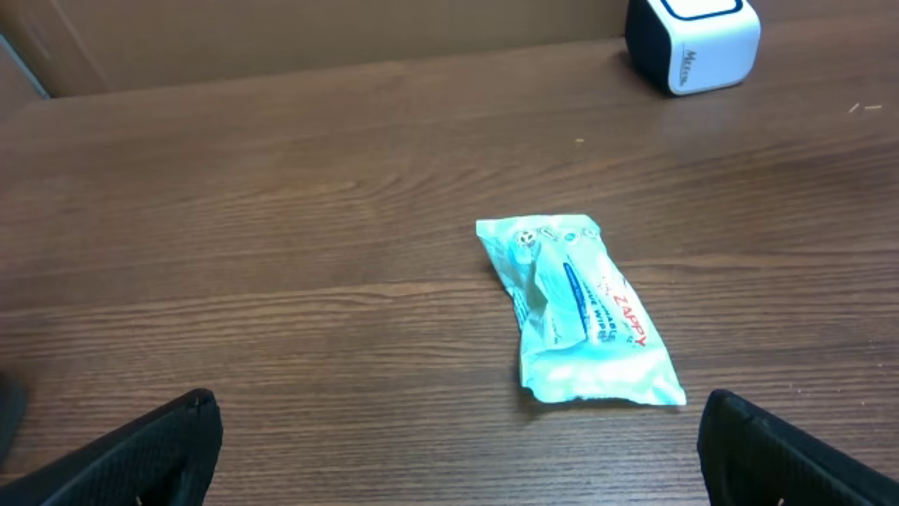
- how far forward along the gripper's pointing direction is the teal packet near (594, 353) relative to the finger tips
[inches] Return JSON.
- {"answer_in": 4.6}
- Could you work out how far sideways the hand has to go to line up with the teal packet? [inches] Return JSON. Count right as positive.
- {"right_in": 2.9}
